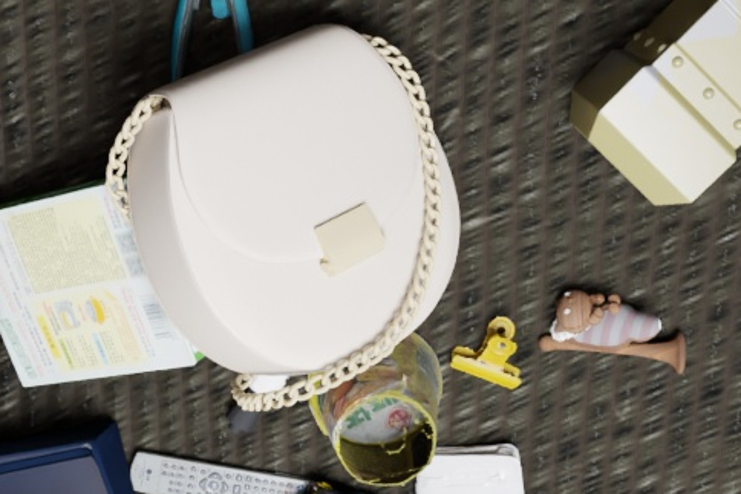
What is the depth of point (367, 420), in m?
0.933
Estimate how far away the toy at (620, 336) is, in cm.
99.5
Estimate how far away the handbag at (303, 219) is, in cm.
91.0
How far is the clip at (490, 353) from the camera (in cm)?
101.6
